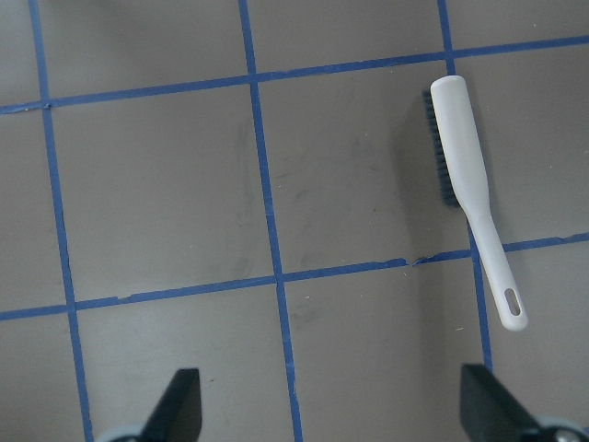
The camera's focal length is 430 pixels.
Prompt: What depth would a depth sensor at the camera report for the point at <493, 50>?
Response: 51.0 centimetres

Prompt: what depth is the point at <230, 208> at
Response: 50.3 centimetres

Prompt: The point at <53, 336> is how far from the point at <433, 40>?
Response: 57.1 centimetres

